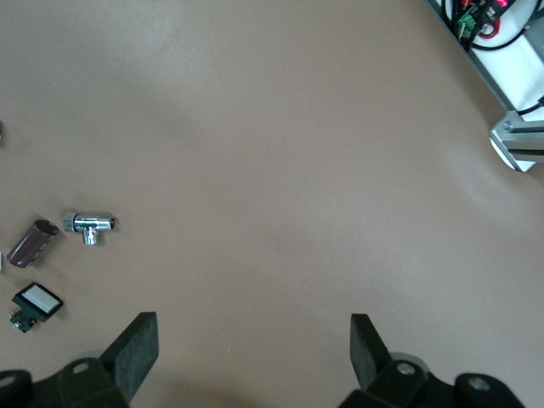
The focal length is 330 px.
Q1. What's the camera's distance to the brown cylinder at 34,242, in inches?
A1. Somewhere near 16.4 inches.

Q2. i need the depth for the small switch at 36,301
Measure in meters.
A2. I'd estimate 0.431 meters.

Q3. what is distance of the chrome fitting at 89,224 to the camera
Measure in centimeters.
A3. I'd say 42.2 centimeters.

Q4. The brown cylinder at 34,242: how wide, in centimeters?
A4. Maybe 2.8 centimeters.

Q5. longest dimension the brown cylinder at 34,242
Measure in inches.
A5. I'd put the brown cylinder at 34,242 at 2.7 inches.

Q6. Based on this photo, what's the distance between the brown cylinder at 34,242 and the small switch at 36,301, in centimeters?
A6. The distance is about 8.0 centimeters.

